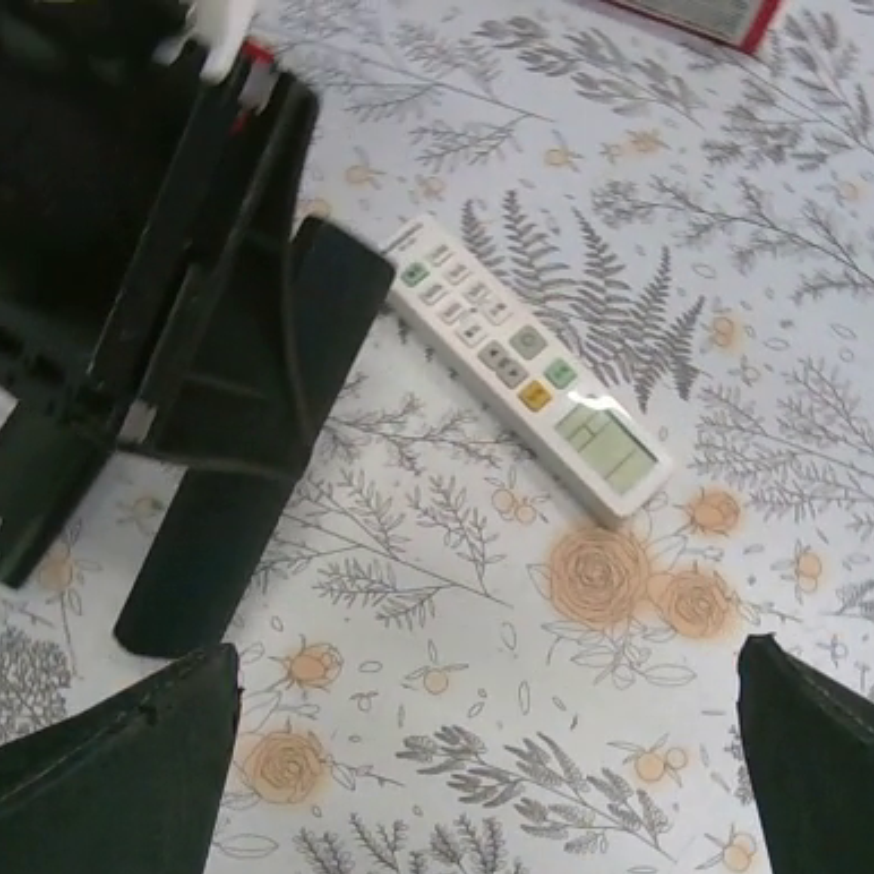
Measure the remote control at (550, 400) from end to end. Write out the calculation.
Actual size ≈ 14.5 cm
Edge pixels: (395, 238), (646, 499)
Apparent size = √((646 - 395)² + (499 - 238)²) = 362 px
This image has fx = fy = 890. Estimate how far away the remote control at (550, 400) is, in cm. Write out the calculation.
Depth = focal length × actual size / apparent size = 890 × 14.5 / 362 = 35.6 cm
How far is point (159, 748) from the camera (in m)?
0.115
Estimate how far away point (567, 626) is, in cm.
35.2
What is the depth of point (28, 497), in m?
0.329
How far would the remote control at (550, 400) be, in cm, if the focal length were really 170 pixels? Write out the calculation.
Depth = focal length × actual size / apparent size = 170 × 14.5 / 362 = 6.8 cm
